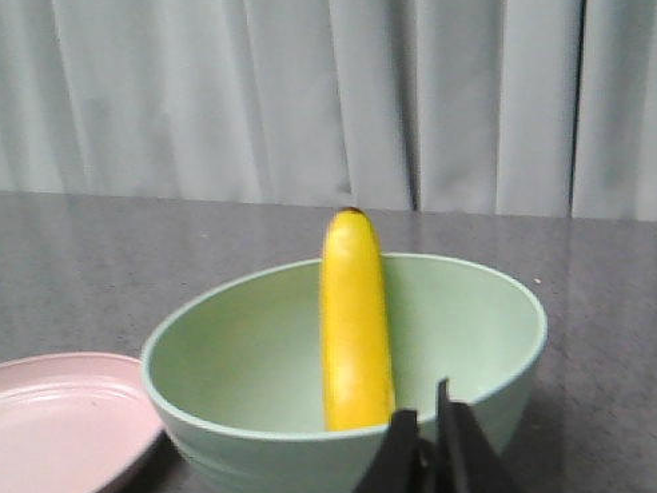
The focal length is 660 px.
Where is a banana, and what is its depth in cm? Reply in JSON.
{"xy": [354, 326], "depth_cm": 37.5}
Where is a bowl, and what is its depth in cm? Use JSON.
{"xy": [233, 360], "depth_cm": 39.1}
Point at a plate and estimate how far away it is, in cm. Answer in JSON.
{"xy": [79, 425], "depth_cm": 42.9}
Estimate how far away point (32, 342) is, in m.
0.558
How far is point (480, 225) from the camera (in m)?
0.785
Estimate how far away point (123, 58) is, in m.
0.899
